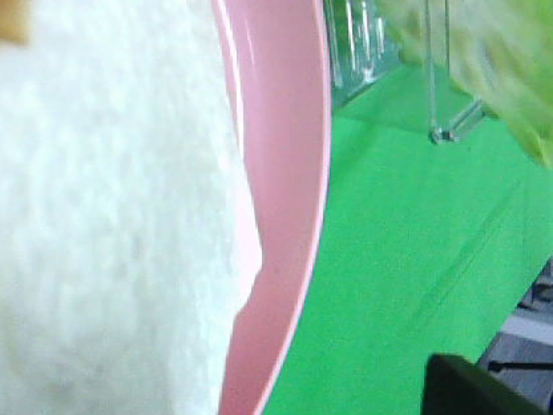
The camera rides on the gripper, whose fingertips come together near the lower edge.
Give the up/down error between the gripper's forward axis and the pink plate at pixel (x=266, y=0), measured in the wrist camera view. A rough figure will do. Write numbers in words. Up seven centimetres
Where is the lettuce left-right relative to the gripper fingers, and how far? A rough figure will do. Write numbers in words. Right eight centimetres
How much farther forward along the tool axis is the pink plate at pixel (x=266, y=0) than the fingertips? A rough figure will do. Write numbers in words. Nine centimetres
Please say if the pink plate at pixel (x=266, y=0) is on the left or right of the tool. Right
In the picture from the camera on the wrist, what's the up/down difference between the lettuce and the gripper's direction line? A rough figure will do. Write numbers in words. Up six centimetres
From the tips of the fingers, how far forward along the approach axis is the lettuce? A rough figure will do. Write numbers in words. Seven centimetres
